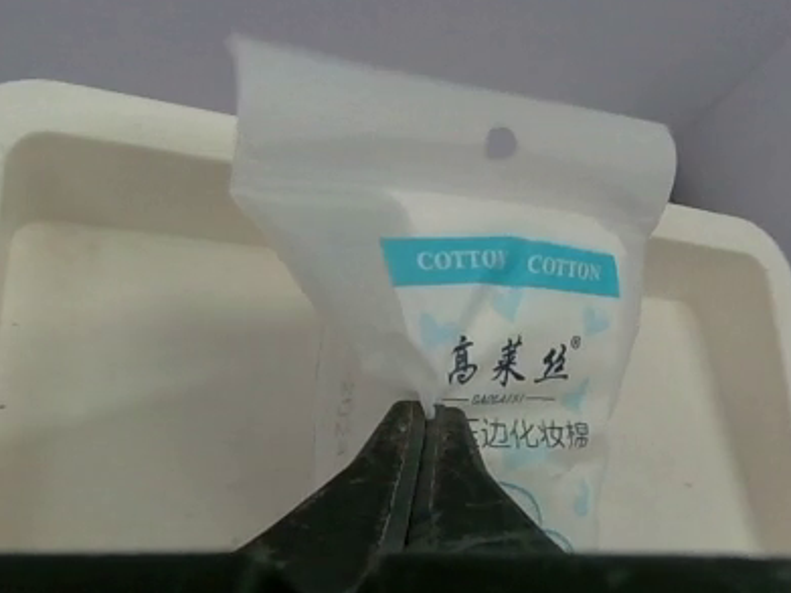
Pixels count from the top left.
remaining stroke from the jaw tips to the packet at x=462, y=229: 29 mm
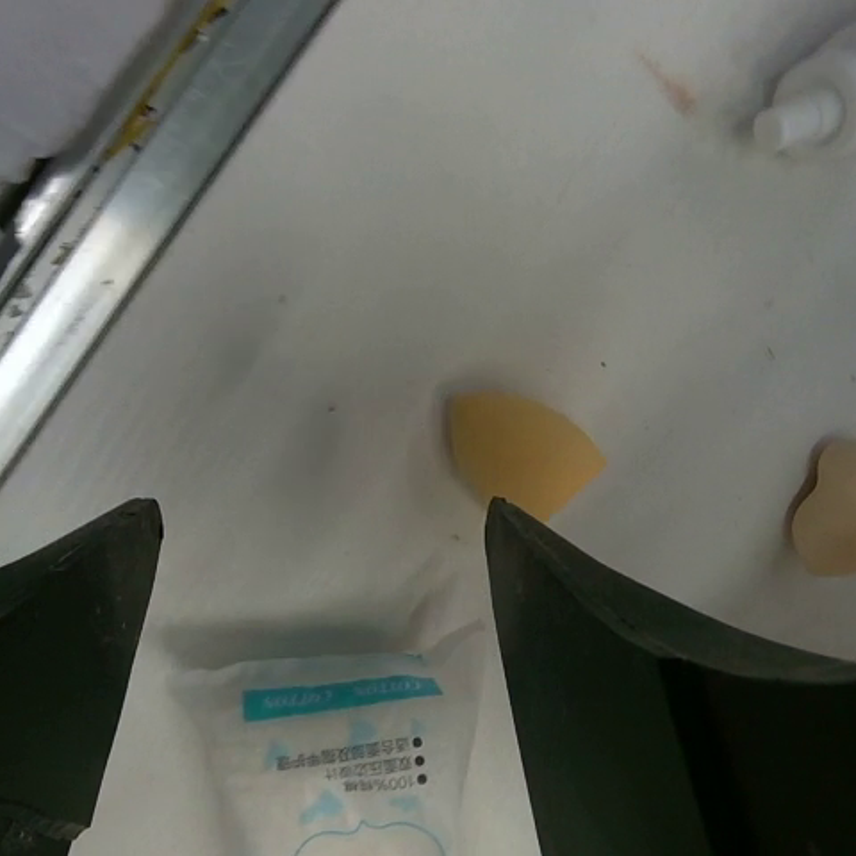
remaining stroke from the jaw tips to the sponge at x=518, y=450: 49 mm
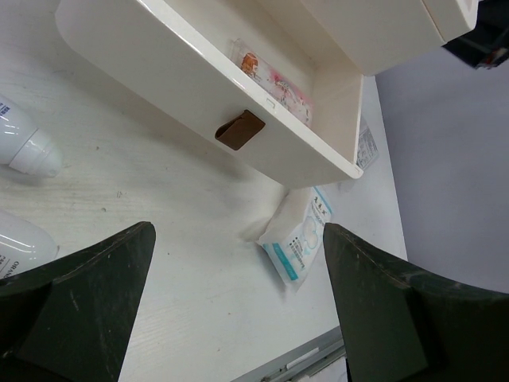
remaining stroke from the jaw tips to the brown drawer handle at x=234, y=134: 106 mm
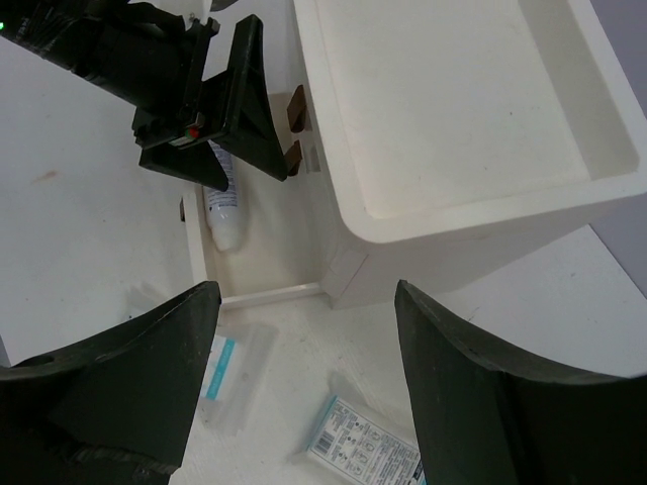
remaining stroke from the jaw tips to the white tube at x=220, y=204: 232 mm
